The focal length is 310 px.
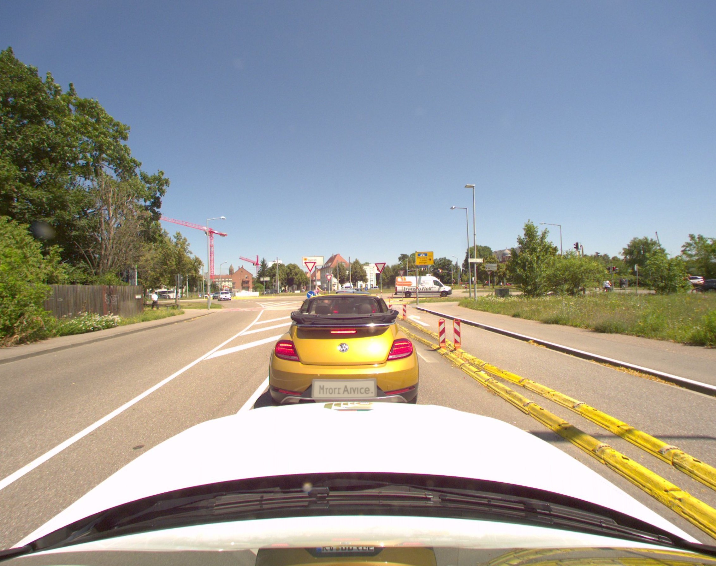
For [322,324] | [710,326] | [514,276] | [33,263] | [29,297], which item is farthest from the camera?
[514,276]

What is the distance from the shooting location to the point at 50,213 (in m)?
15.0

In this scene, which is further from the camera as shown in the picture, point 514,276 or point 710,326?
point 514,276

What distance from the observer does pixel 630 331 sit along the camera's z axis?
8.30 m

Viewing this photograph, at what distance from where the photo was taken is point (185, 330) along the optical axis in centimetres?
1276

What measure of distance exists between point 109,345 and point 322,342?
996 cm

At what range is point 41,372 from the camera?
6104 mm

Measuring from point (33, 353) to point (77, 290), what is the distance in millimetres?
6037

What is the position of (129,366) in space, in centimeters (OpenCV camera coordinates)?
(-504, 181, 649)

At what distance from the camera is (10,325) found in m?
9.49

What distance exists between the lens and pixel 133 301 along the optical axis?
17023mm

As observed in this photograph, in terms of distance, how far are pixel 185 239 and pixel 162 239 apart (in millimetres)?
14530

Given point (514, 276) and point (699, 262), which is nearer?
point (514, 276)

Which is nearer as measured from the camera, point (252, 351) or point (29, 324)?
point (252, 351)

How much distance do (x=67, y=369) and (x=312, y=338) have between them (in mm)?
6606

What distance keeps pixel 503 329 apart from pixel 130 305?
61.5 feet

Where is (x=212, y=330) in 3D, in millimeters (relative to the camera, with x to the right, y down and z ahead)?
(-6051, 1942, 12410)

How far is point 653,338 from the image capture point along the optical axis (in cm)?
757

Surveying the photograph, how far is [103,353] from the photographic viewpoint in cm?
816

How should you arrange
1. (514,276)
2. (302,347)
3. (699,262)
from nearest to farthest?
(302,347)
(514,276)
(699,262)

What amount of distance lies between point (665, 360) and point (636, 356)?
1.35 ft

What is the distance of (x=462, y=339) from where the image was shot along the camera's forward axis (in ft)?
29.3

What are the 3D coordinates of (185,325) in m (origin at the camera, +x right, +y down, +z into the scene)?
(-8.68, 2.12, 14.95)
